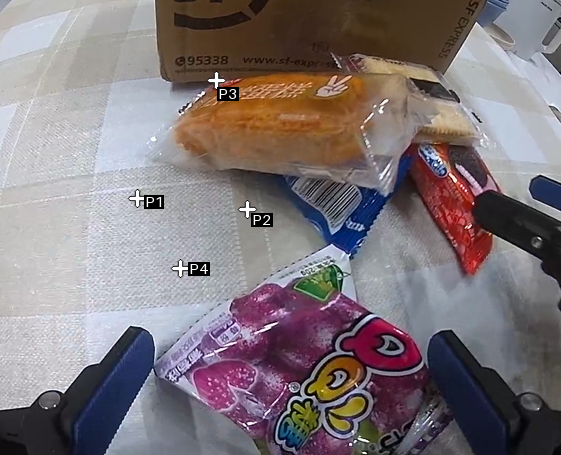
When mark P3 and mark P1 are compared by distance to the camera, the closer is mark P1.
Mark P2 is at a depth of 17.8 centimetres.
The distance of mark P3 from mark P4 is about 12.9 centimetres.
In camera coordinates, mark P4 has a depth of 15.7 centimetres.
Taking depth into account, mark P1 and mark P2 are 6.2 centimetres apart.
